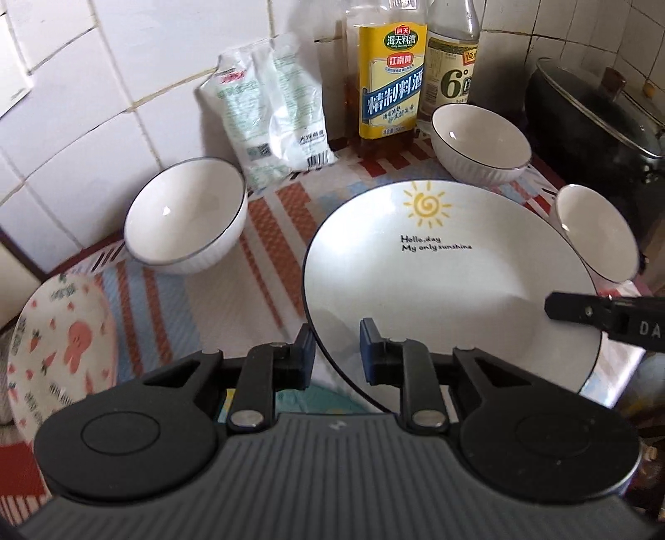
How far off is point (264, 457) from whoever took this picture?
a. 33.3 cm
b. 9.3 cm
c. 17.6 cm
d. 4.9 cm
d. 4.9 cm
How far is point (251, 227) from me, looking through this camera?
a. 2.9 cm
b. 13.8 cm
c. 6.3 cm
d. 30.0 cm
d. 30.0 cm
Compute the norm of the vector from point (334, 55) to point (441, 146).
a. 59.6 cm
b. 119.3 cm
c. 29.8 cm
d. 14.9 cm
d. 14.9 cm
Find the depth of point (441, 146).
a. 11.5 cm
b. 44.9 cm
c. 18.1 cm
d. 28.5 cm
d. 28.5 cm
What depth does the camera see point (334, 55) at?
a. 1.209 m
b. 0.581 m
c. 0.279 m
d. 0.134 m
c. 0.279 m
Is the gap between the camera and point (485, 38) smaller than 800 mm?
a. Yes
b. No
a. Yes
